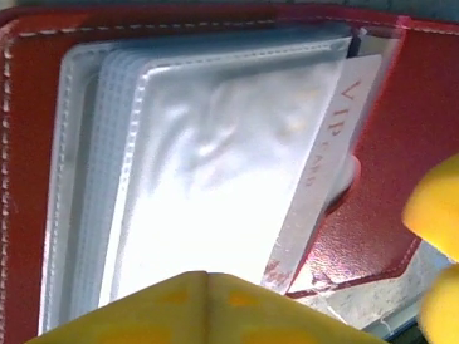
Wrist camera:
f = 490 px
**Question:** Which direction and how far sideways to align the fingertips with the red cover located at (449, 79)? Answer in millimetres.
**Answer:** 74 millimetres right or so.

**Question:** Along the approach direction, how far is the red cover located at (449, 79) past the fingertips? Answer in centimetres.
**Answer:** That'd be 7.3 centimetres.

